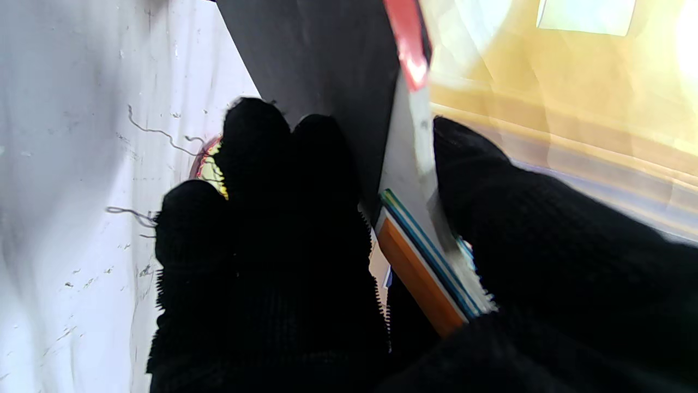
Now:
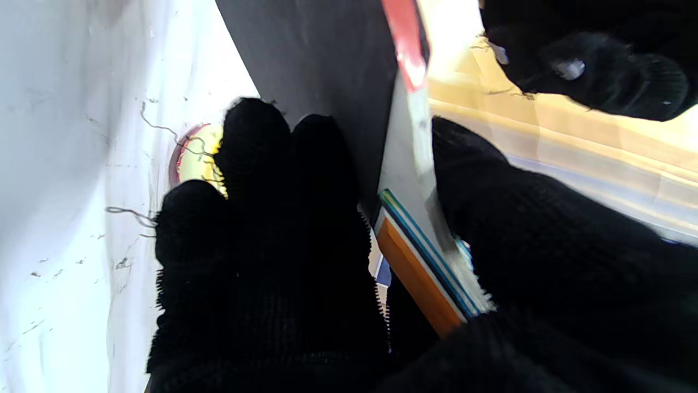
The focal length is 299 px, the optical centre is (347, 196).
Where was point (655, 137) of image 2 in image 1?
[668, 144]
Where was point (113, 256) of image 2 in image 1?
[138, 264]
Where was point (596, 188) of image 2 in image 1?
[607, 195]
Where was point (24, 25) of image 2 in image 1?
[64, 54]
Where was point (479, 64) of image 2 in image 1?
[490, 72]
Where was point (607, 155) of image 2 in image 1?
[618, 162]
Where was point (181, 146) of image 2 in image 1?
[200, 157]
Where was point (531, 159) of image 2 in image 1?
[541, 165]
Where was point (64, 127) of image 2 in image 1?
[97, 146]
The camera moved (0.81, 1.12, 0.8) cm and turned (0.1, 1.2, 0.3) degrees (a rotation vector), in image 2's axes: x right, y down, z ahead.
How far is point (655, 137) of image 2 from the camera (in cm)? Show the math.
Same point in image 1: (668, 144)
Lens distortion: too large to triangulate
Depth ~ 50.7 cm
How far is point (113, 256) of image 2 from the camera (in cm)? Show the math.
Same point in image 1: (138, 264)
Lens distortion: small
Corrected for the turn = (138, 264) rotated by (-0.1, -1.2, -0.3) degrees = (129, 267)
Parallax in x = 129 - 113 = 16 px
Pixels from centre = 129 - 347 = -218 px
Depth = (focal length * move right - pixels from centre * move ahead) / parallax = (299 * 0.81 - (-218) * 0.8) / 16 = (242.19 - (-174.4)) / 16 = 416.59 / 16 = 26.0 cm
